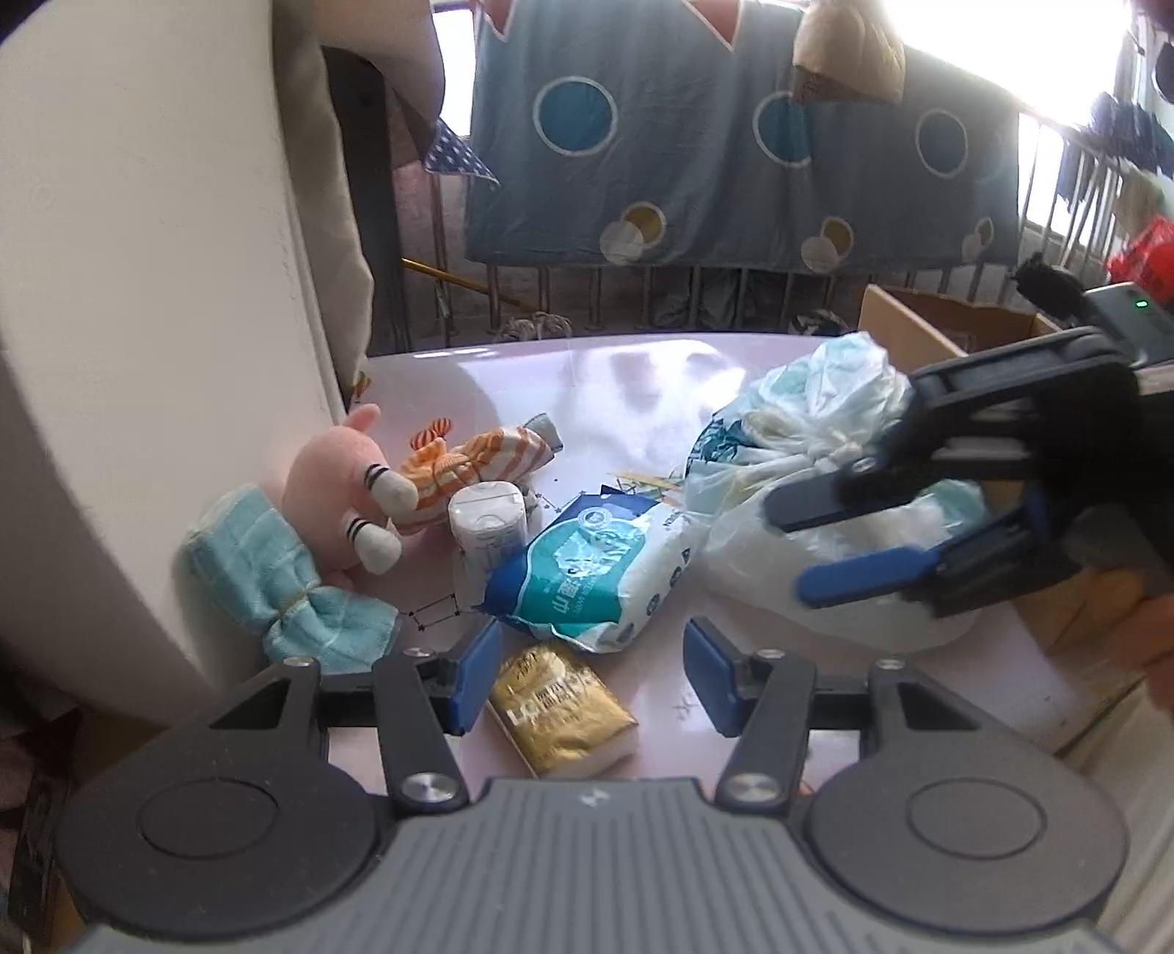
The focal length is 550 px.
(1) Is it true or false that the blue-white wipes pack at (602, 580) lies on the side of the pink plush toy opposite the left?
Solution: true
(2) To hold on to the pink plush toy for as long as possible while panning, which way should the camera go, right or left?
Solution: left
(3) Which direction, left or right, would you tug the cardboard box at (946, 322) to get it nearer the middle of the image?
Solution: left
